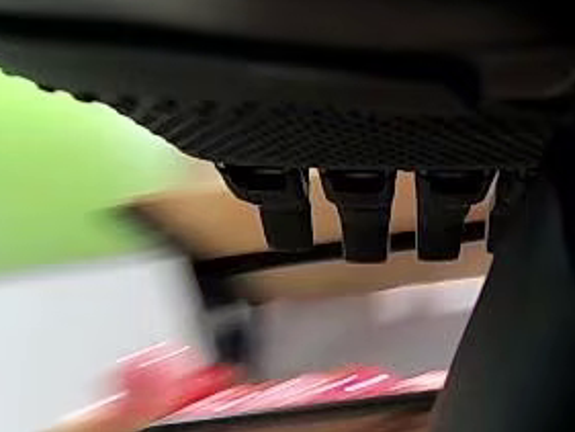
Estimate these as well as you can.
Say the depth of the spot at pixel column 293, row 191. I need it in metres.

That's 0.144 m.

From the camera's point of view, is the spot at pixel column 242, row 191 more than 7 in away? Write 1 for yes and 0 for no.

0

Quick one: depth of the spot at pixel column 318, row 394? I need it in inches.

Looks like 20.6 in.

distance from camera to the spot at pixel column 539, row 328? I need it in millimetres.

It's about 57 mm away.

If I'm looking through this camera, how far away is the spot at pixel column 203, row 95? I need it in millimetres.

Close to 70 mm.

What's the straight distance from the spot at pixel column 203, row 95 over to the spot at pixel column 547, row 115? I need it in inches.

Estimated: 1.4 in.

